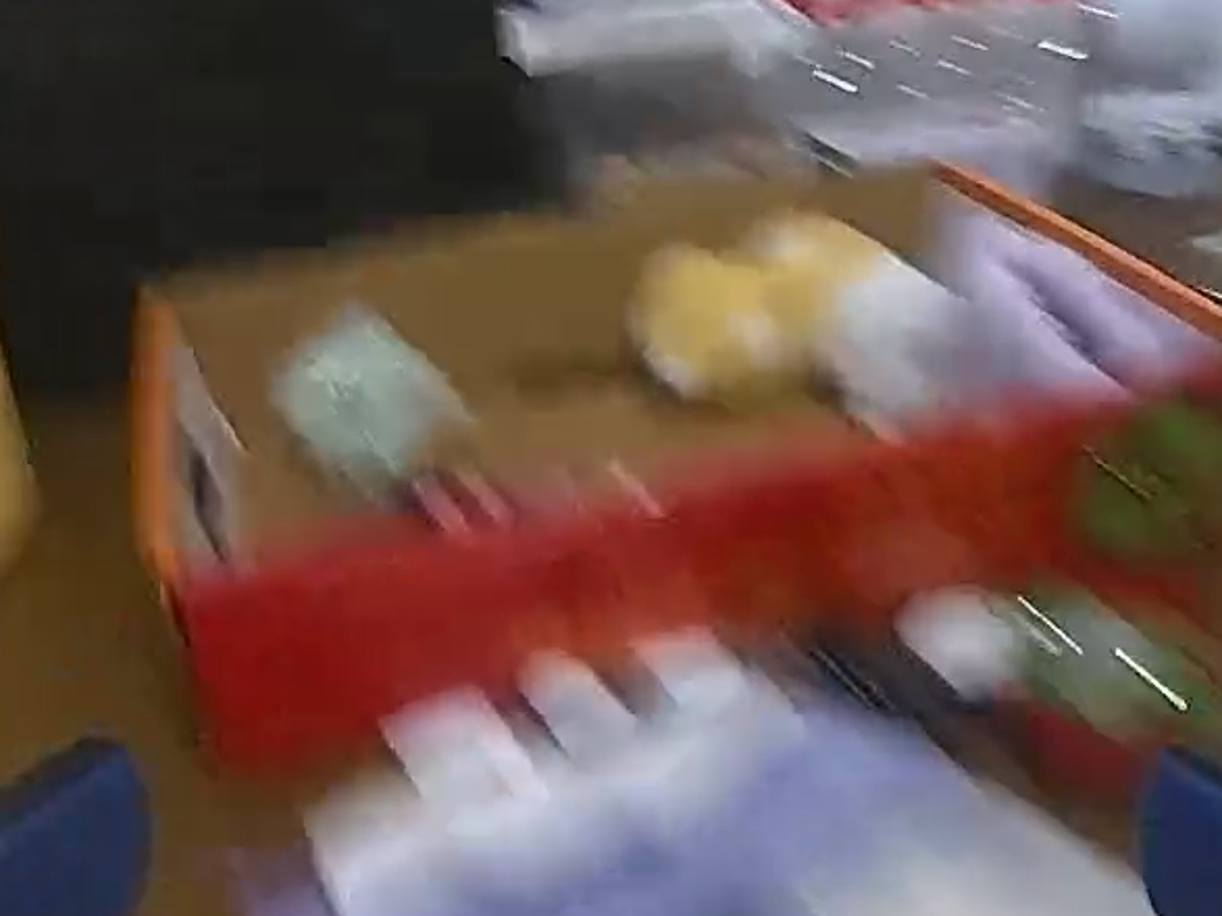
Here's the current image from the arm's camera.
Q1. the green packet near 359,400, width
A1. Probably around 6.2 cm.

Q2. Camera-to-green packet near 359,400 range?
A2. About 55.1 cm.

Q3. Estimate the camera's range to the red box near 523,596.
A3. Somewhere near 40.5 cm.

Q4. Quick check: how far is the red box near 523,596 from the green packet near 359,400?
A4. Looks like 16.9 cm.

